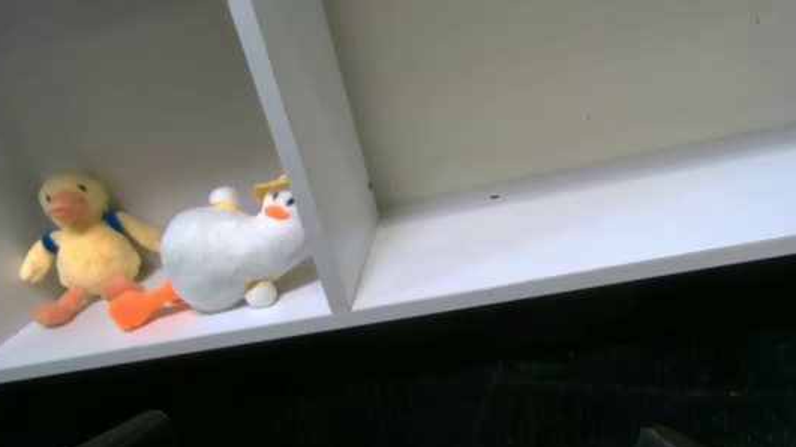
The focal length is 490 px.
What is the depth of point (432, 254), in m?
0.371
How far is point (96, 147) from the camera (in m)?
0.438
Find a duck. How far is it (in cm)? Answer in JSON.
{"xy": [87, 246], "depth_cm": 42.0}
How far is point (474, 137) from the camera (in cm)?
46.2
